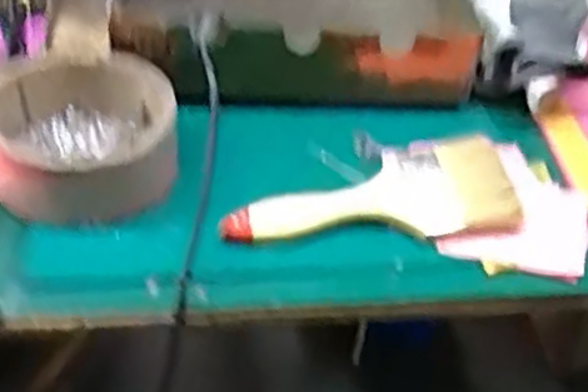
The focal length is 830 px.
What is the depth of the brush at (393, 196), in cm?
56.2
